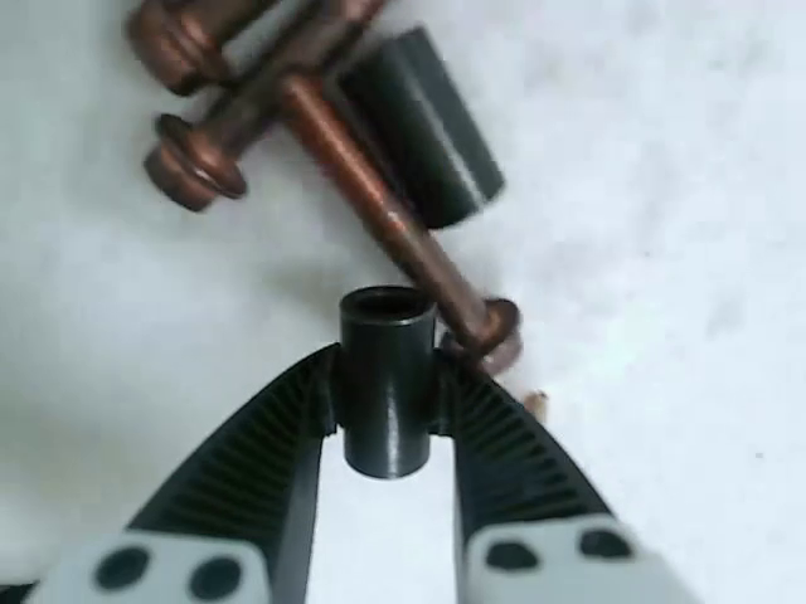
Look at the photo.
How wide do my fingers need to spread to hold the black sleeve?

2 cm

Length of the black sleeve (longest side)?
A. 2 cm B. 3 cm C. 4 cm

C. 4 cm

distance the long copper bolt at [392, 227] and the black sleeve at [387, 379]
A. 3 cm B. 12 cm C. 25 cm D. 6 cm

A. 3 cm

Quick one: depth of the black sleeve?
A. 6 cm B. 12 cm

B. 12 cm

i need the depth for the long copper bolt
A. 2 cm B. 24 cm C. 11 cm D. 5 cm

C. 11 cm

